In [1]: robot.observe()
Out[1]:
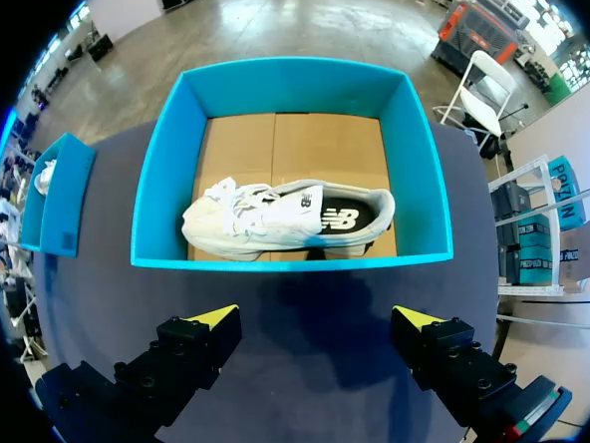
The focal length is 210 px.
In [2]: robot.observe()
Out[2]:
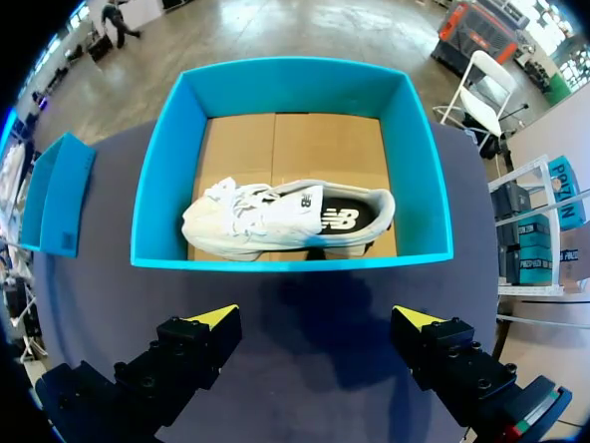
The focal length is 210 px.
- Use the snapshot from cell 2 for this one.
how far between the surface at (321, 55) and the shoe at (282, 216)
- 1989 millimetres
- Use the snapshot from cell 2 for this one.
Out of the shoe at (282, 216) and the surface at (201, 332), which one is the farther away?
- the shoe at (282, 216)
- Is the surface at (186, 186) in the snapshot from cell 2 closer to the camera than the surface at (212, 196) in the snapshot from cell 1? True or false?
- false
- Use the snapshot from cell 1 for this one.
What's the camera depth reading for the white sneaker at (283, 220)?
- 221 millimetres
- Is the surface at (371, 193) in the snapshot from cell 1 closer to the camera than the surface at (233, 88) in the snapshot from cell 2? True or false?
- true
